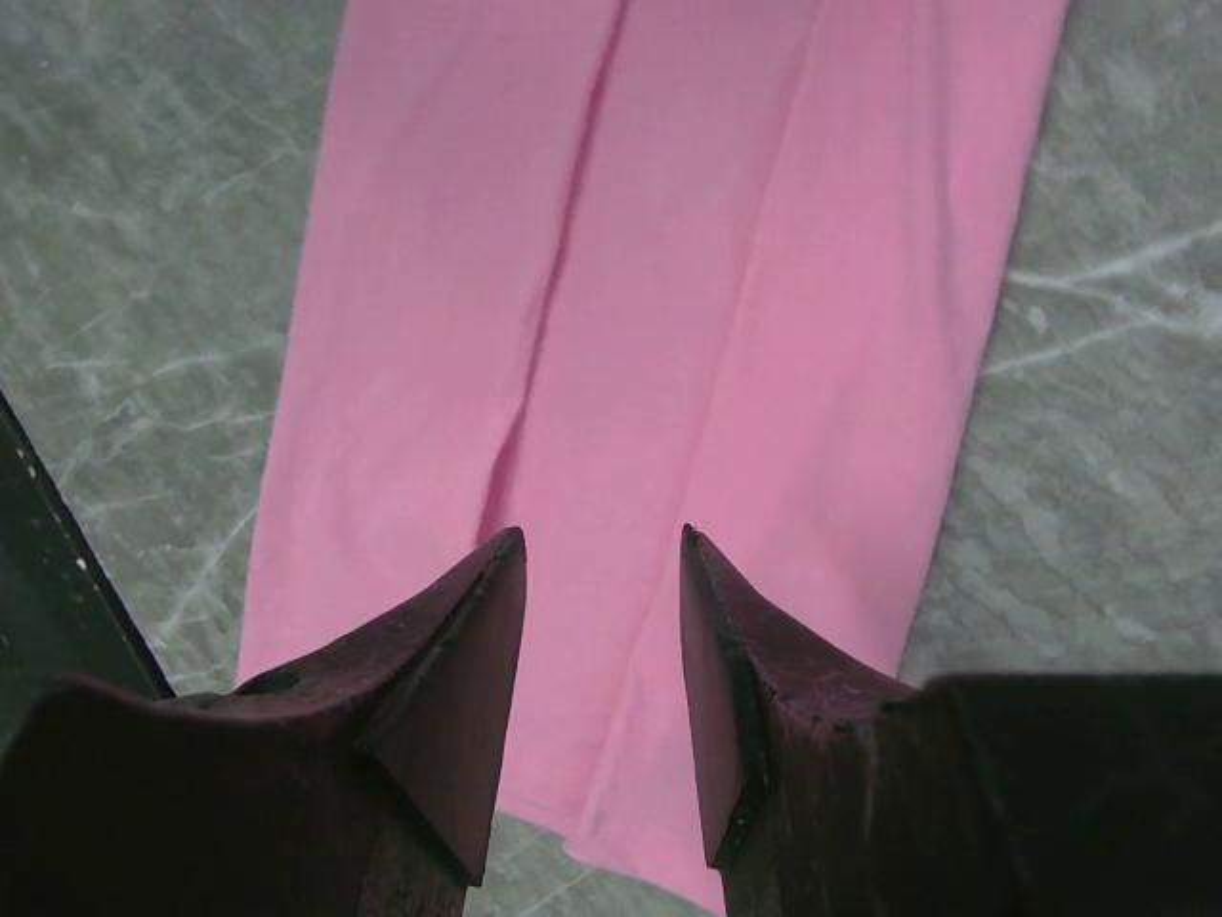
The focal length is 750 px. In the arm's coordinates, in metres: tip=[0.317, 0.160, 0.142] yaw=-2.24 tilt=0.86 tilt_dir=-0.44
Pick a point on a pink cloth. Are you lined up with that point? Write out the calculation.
Pink cloth: pixel (652, 268)
Where the gripper would land if lowered vertically: (706, 489)
Gap right in the image ≈ -0.020 m
Gap up in the image ≈ 0.080 m
Image right, in the arm's axes = (cos(yaw), sin(yaw)) = (cos(-2.24), sin(-2.24)) = (-0.620, -0.784)
Image up, in the arm's axes = (-sin(yaw), cos(yaw)) = (0.784, -0.620)
Move = gap right · image right + gap up · image up = -0.020 · (-0.620, -0.784) + 0.080 · (0.784, -0.620) = (0.075, -0.034) m
New position = tip + move = (0.317, 0.160) + (0.075, -0.034) = (0.392, 0.126) m
Length of the move = √(0.075² + (-0.034)²) = 0.082 m
Lined up (within 0.02 m)? 0.082 ≥ 0.02, so no
